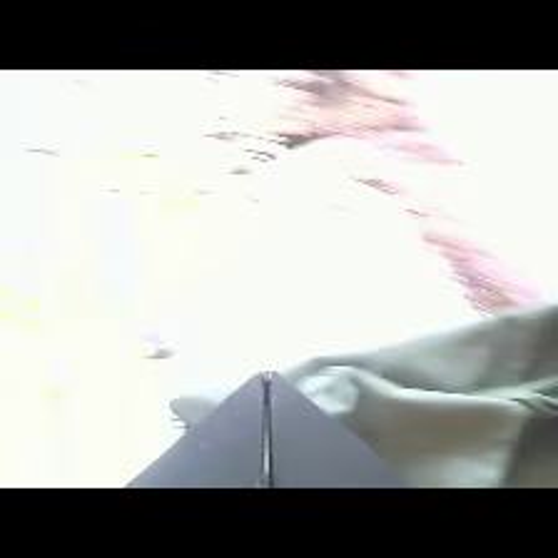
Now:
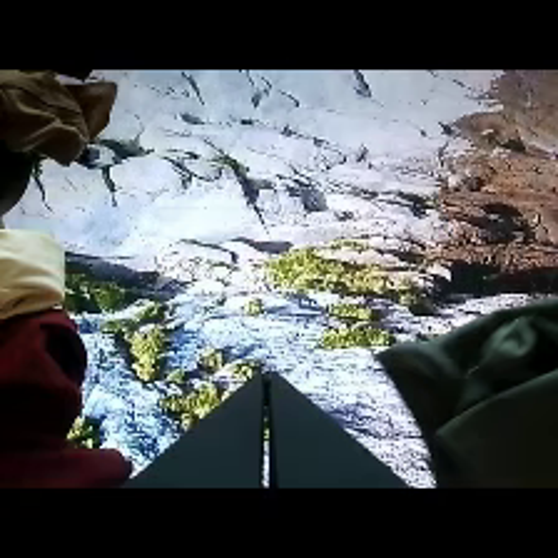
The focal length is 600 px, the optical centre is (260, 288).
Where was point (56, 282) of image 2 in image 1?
out of view
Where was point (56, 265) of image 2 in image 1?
out of view
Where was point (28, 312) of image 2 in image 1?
out of view
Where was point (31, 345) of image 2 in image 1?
out of view
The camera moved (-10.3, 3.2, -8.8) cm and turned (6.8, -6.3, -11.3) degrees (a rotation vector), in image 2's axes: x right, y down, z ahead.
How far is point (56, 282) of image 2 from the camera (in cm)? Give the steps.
Same point in image 1: out of view, so can't triangulate
Depth ≈ 55.3 cm
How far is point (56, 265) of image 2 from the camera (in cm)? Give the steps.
Same point in image 1: out of view, so can't triangulate
Depth ≈ 56.4 cm
